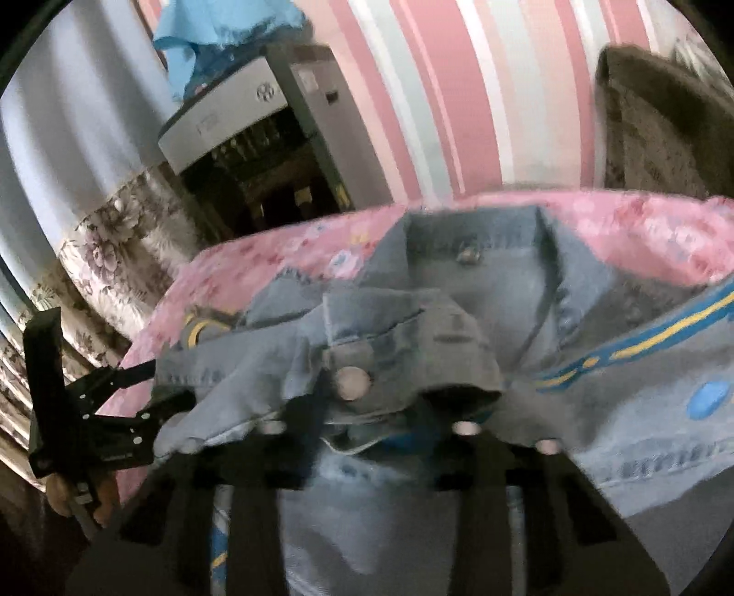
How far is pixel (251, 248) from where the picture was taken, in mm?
413 millimetres
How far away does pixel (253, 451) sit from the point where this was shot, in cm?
6.7 centimetres
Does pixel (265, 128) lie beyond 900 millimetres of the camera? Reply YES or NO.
NO
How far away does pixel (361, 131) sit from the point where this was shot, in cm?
62.6 centimetres
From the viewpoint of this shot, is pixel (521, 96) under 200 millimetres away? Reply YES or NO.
NO
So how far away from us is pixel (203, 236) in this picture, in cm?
68.3 centimetres
